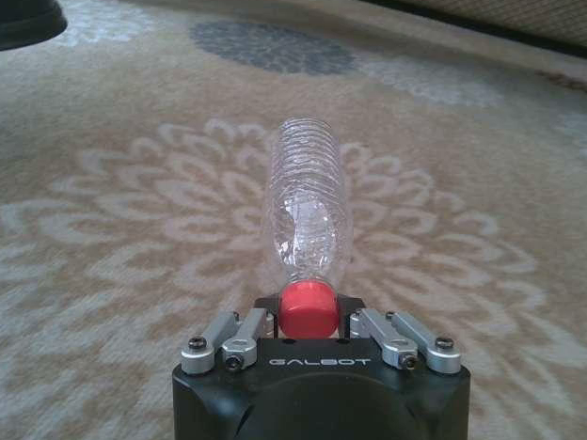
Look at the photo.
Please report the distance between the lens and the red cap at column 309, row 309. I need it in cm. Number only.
18.2

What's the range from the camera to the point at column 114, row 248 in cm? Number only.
26.6

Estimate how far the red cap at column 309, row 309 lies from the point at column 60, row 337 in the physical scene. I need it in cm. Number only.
14.5

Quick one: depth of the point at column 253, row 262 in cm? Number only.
28.1

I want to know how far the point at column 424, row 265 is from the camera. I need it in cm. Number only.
31.6

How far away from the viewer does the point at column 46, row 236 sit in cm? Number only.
26.4

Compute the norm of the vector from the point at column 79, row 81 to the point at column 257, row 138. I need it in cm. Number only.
25.8

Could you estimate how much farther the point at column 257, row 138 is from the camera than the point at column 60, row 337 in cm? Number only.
23.4

